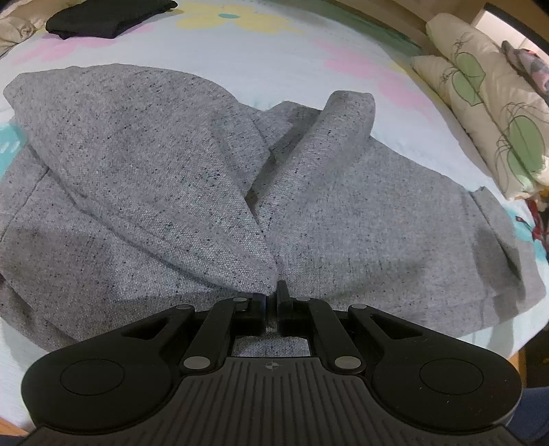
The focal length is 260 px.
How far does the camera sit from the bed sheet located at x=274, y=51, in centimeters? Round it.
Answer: 36cm
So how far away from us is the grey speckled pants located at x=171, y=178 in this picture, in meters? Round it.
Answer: 0.15m
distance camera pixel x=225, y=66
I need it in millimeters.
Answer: 292mm
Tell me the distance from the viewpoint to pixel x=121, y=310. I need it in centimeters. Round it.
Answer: 12cm
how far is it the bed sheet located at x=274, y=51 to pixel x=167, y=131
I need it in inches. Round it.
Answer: 12in
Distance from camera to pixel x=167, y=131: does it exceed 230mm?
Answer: no
